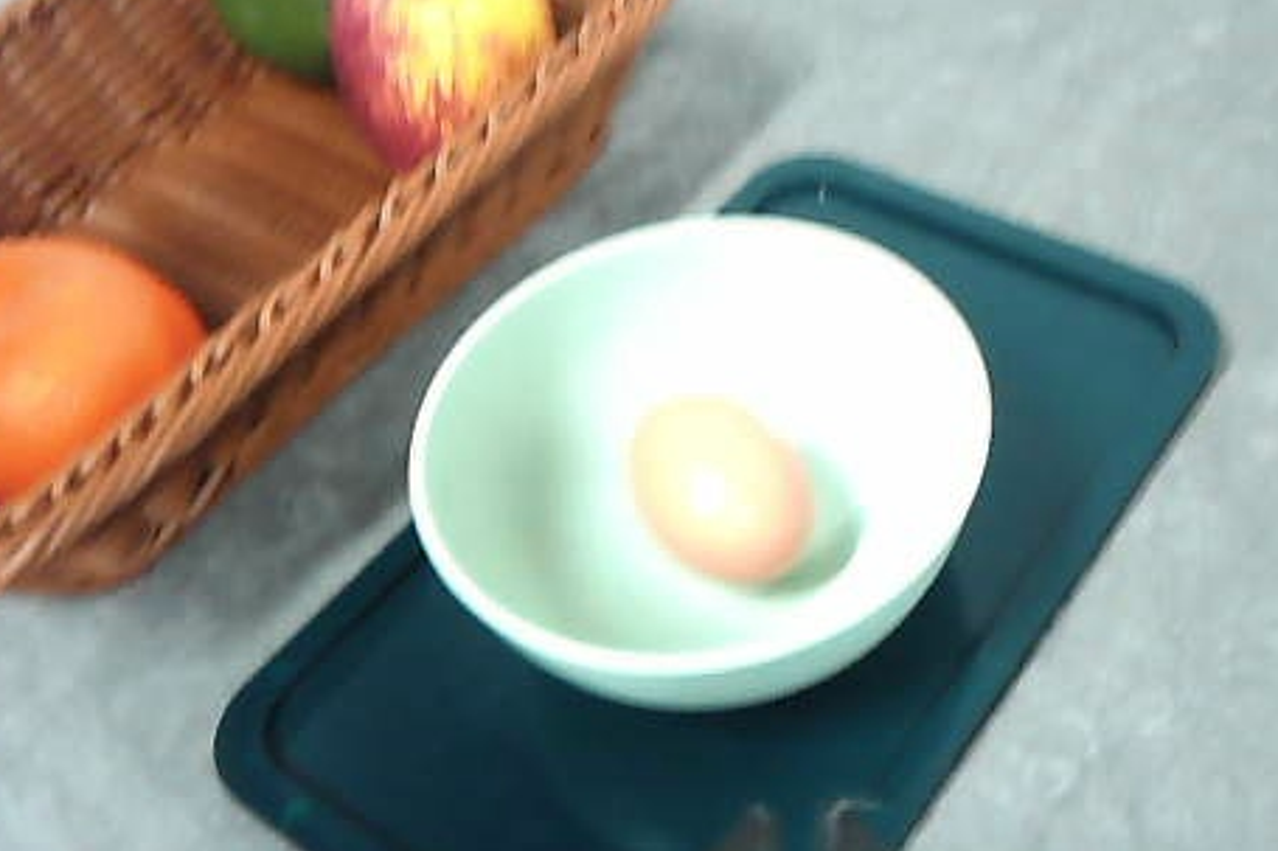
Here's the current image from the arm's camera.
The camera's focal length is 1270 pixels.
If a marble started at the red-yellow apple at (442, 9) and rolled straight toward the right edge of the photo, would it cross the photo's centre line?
Yes.
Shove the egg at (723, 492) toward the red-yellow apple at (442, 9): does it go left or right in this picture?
Left.
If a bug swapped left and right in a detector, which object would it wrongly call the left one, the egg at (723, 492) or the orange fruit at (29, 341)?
The egg.
